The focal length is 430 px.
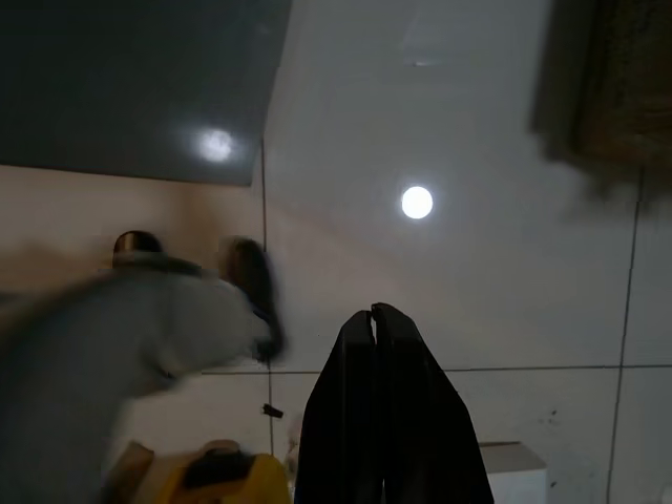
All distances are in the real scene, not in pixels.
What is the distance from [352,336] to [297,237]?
571mm

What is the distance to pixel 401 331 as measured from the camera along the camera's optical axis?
0.291 feet

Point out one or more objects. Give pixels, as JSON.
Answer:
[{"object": "floor", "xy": [471, 137]}]

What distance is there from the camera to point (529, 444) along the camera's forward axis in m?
0.732

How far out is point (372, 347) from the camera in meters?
0.087

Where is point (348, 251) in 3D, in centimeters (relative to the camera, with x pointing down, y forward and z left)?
(0.7, 66.7, -1.8)

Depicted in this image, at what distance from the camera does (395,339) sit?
8.4 cm

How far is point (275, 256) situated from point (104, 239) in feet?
0.857

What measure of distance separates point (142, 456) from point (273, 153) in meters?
0.521

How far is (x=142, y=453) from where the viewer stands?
67.4cm

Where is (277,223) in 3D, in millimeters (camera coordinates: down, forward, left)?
(-37, 651, 90)

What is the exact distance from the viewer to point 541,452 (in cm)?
73.4

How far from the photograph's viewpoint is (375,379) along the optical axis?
80mm

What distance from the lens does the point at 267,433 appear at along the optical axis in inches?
27.12

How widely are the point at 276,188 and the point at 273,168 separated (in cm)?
3.0
